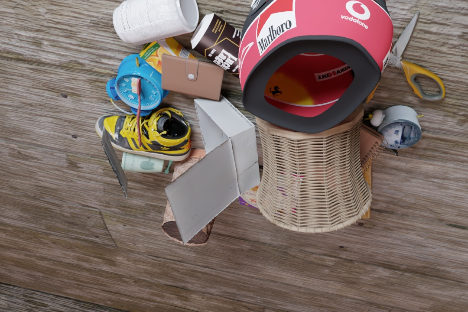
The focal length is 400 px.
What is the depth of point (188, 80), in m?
0.77
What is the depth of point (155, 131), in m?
0.90
